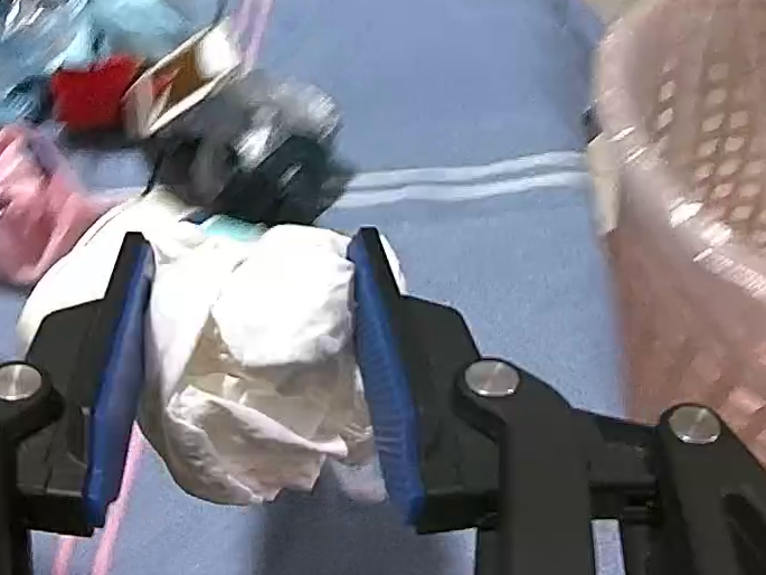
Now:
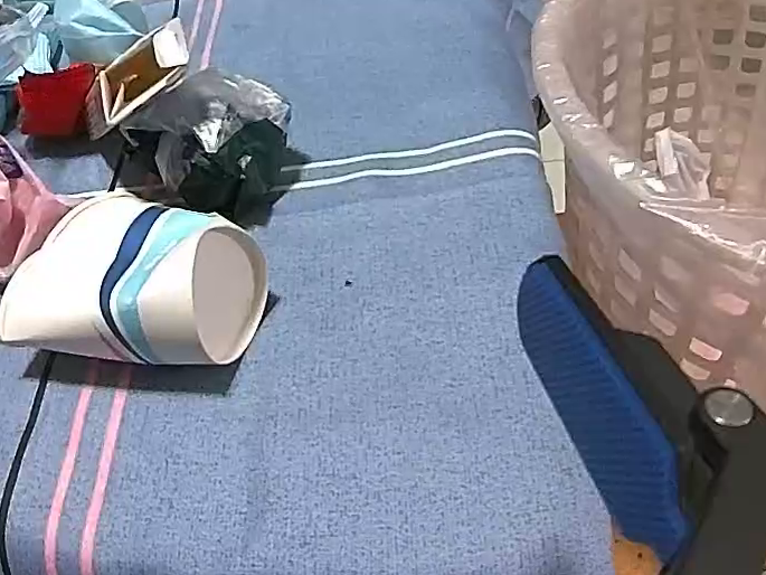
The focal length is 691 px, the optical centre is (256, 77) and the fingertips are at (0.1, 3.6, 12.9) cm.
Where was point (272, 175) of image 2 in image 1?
[316, 188]
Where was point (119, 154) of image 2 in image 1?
[157, 154]
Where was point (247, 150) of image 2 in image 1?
[291, 163]
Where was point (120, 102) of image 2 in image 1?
[161, 106]
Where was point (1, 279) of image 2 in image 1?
[27, 281]
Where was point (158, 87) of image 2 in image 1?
[201, 93]
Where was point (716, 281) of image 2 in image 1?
out of view
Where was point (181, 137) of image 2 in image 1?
[224, 146]
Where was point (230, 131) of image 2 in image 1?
[275, 143]
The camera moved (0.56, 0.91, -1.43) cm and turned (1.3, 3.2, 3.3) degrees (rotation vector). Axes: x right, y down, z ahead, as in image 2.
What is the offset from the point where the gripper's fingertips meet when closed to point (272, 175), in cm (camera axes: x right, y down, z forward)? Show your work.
Same point in image 1: (316, 188)
Lens distortion: small
Corrected for the turn = (316, 188) rotated by (-1.3, -3.2, -3.3) degrees = (284, 201)
Disparity in y = 201 - 175 = 26 px
Pixels from centre = 201 - 77 = 124 px
Depth = (focal length * move down - pixels from centre * move ahead) / disparity = (691 * 0.91 - 124 * (-1.43)) / 26 = (628.81 - (-177.32)) / 26 = 806.13 / 26 = 31.0 cm
Right of the camera = (x - centre x) * depth / focal length = (272 - 256) * 31.0 / 691 = 0.7 cm
Down from the camera = (y - centre y) * depth / focal length = (175 - 77) * 31.0 / 691 = 4.4 cm
From the fingertips = (right, down, depth) - fingertips = (0.7, 4.4, 31.0) - (0.1, 3.6, 12.9) = (0.6, 0.8, 18.1) cm
If I closed now, would that point be between the fingertips? no
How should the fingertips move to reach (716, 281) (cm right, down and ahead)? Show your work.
Same point in image 1: out of view, so can't triangulate
Depth ≈ 18.9 cm
Right of the camera ≈ 15.6 cm
Down from the camera ≈ 6.9 cm
From the fingertips = (right, down, depth) - fingertips = (15.6, 6.9, 18.9) - (0.1, 3.6, 12.9) = (15.5, 3.3, 6.0) cm
If I closed now, would that point be between the fingertips? no
